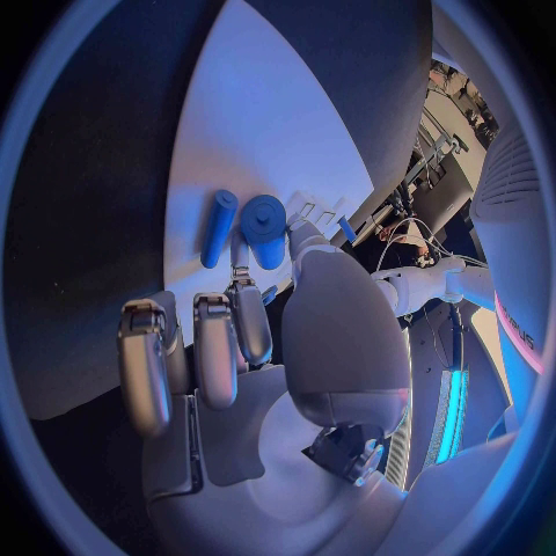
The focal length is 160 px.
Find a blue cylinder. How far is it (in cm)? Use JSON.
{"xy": [225, 205], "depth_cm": 7.9}
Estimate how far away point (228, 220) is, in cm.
8.6
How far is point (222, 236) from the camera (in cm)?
9.3
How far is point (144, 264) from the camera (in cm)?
8.8
